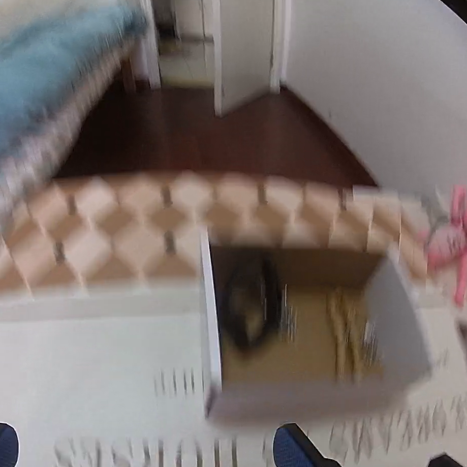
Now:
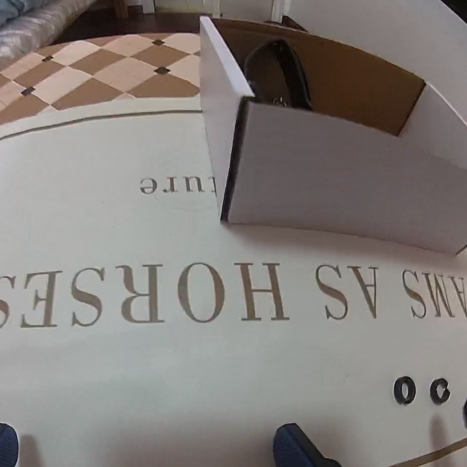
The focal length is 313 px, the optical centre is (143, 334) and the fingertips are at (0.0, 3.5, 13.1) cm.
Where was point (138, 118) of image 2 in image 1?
[152, 312]
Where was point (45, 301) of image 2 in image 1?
[96, 463]
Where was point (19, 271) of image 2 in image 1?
[74, 435]
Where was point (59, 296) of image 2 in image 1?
[104, 459]
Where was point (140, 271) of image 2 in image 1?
[153, 447]
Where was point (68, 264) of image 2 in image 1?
[107, 434]
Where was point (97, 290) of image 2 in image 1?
[128, 458]
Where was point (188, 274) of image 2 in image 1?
[182, 451]
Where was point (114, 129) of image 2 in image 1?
[133, 323]
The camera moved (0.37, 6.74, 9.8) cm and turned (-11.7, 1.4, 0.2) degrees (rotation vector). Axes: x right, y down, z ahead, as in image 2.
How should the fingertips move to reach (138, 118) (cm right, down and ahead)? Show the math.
Match in image 1: (152, 312)
Lens distortion: too large to triangulate
Estimated depth ≈ 17.3 cm
Right of the camera ≈ -0.3 cm
Down from the camera ≈ -14.5 cm
Offset = (right, down, depth) - fingertips = (-0.3, -14.5, 17.3) - (0.0, 3.5, 13.1) = (-0.3, -18.0, 4.2) cm
Between the fingers? no
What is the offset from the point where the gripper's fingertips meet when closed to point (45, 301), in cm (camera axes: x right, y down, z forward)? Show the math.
Match in image 1: (96, 463)
Lens distortion: too large to triangulate
Estimated depth ≈ 13.8 cm
Right of the camera ≈ -4.5 cm
Down from the camera ≈ -1.6 cm
Offset = (right, down, depth) - fingertips = (-4.5, -1.6, 13.8) - (0.0, 3.5, 13.1) = (-4.5, -5.1, 0.7) cm
Between the fingers? no
